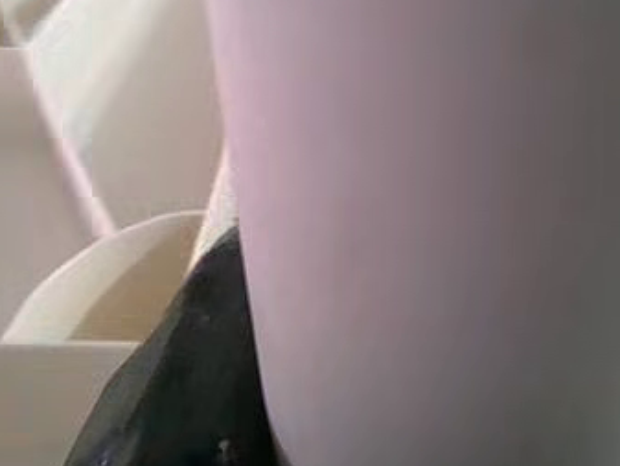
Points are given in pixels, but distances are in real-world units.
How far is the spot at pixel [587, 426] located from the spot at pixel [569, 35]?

27 mm.

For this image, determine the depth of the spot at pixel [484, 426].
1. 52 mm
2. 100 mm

1.

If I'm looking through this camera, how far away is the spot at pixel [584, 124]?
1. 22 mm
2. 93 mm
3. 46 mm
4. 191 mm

3.

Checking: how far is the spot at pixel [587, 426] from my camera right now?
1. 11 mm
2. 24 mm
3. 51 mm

3.

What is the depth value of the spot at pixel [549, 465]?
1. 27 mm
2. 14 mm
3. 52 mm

3.

